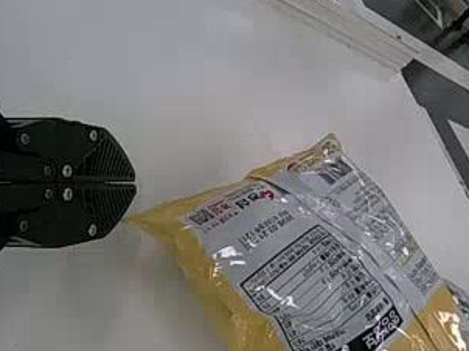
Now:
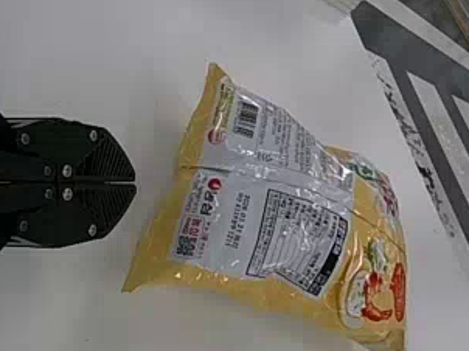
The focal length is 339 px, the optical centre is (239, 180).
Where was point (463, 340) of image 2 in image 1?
out of view
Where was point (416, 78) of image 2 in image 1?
[459, 126]
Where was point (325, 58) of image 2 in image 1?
[379, 119]
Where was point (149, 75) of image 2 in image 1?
[186, 152]
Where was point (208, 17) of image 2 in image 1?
[253, 81]
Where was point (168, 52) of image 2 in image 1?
[208, 122]
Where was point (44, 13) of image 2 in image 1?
[71, 85]
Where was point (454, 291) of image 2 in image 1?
out of view
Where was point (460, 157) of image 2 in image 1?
out of view
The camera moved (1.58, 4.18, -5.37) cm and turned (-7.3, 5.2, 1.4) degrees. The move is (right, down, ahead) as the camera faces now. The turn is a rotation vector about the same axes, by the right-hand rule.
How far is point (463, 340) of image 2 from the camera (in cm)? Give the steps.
In image 1: out of view, so can't triangulate
Depth by eye ≈ 40.0 cm
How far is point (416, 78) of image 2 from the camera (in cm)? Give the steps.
In image 1: (459, 126)
Lens distortion: small
Without the rotation = (459, 126) rotated by (7.3, -5.2, -1.4) degrees = (421, 80)
Parallax in x = 421 - 416 = 5 px, too small to triangulate
Depth by eye ≈ 320.3 cm
